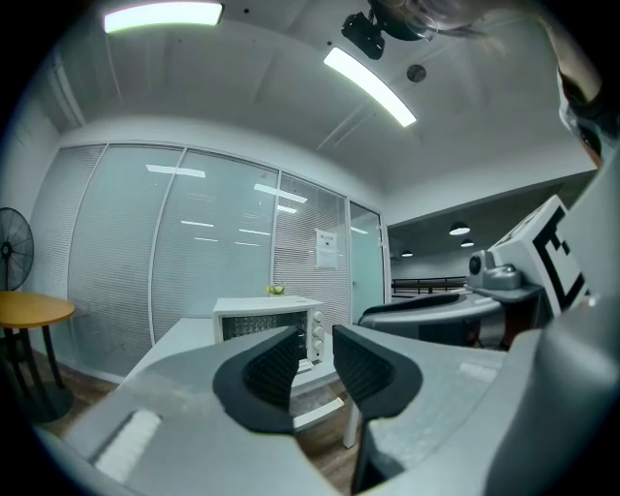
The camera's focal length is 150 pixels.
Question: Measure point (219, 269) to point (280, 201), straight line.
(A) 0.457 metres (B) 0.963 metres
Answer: B

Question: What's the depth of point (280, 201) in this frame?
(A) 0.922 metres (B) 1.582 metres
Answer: B

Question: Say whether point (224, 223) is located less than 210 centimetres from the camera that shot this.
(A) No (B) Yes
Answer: B

